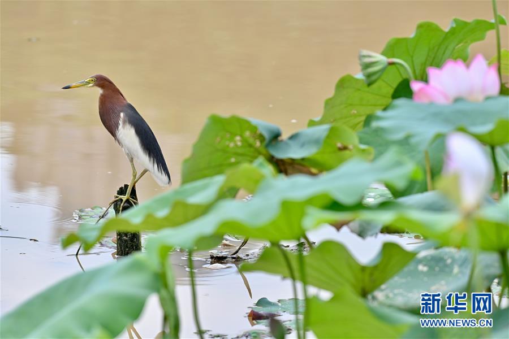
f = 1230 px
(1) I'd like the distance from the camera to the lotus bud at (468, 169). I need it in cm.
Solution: 204.9 centimetres.
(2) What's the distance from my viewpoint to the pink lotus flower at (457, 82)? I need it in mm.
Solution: 2459 millimetres.
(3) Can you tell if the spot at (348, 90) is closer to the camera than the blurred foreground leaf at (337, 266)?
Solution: No.
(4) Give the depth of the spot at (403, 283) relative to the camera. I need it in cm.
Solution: 251.4 centimetres.
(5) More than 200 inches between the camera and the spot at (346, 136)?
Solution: No.
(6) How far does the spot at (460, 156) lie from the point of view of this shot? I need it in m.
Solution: 2.060 metres.
